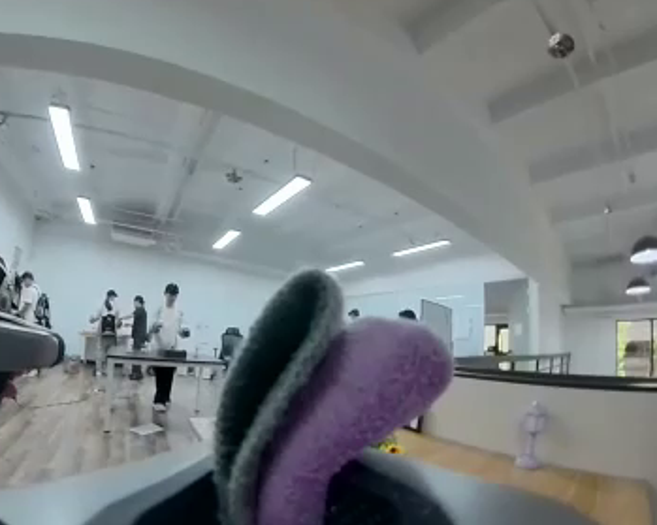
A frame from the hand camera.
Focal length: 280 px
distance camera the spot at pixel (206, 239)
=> Roughly 5.33m.
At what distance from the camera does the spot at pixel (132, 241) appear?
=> Roughly 4.59m.
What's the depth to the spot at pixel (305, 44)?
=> Roughly 1.48m.
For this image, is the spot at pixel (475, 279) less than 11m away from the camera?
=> Yes.
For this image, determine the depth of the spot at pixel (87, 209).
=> Roughly 3.74m.
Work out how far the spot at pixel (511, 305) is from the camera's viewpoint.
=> Roughly 4.75m.
